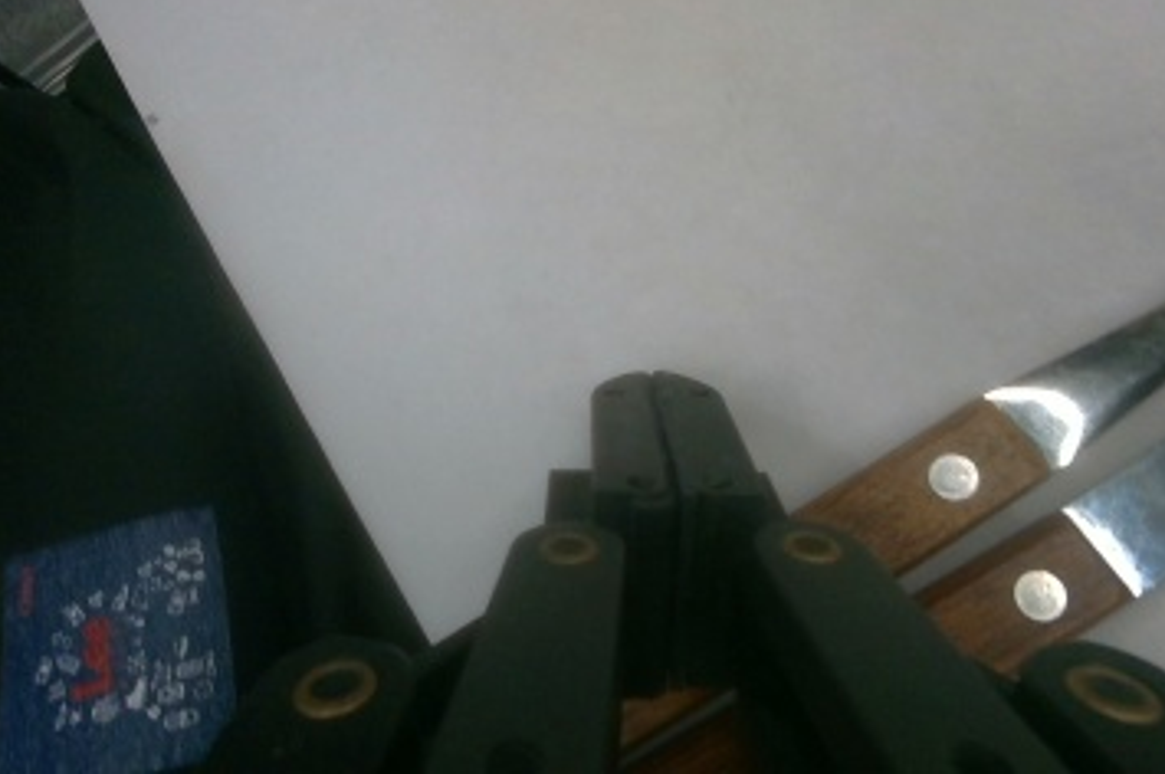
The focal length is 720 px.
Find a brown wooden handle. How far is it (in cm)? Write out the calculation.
Pixel: (884, 503)
Endpoints: (897, 451), (953, 540)
Span in pixels = sqrt((953 - 897)^2 + (540 - 451)^2) = 105 px
True span: about 1.2 cm
Depth = focal length * true span / span in pixels = 720 * 1.2 / 105 = 8.2 cm
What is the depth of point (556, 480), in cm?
8.5
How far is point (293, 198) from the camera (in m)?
0.143
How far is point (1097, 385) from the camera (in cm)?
10.2
